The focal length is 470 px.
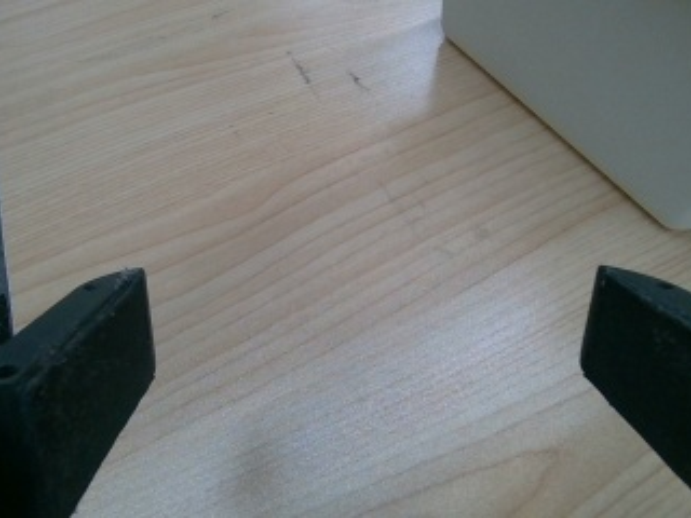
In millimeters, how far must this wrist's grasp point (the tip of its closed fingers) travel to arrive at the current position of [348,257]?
65

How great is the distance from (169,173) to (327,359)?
0.361 ft

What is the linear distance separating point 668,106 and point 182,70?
0.211 m

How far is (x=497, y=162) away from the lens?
7.90 inches

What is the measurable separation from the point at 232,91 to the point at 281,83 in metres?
0.025

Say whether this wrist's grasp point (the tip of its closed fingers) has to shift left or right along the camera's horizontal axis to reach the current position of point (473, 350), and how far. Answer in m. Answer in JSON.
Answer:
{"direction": "right", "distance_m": 0.040}

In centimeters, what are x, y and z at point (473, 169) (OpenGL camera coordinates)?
(5.3, 3.7, -19.9)

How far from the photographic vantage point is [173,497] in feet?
0.447

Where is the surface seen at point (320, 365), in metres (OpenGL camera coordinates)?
(-0.009, -0.036, -0.157)

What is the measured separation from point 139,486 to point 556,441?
0.414 feet

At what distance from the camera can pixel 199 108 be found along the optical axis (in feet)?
0.730

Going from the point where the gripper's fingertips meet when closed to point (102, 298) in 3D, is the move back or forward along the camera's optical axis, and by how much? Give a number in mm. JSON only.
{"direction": "back", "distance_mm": 36}

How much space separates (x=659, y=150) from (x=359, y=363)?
0.125 m

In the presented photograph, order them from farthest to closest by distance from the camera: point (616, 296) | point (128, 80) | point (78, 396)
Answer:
point (128, 80), point (616, 296), point (78, 396)

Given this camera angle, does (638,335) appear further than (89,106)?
No

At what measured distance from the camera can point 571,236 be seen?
0.181 meters

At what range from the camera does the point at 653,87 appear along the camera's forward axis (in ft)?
0.513

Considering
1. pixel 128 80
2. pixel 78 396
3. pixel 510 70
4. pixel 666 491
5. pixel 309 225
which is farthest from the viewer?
pixel 128 80

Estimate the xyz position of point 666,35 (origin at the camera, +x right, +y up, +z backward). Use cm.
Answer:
(9.5, 6.6, -14.5)

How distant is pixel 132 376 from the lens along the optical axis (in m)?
0.085

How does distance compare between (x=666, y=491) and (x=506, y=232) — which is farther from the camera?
(x=506, y=232)

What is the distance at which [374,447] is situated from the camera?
0.470ft

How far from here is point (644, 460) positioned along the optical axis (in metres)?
0.140

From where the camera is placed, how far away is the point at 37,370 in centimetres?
5.9

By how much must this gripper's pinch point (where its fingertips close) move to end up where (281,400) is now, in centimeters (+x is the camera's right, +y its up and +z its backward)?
(-2.3, -3.8, -3.7)

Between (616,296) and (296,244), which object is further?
(296,244)

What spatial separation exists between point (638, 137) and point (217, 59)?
195 mm
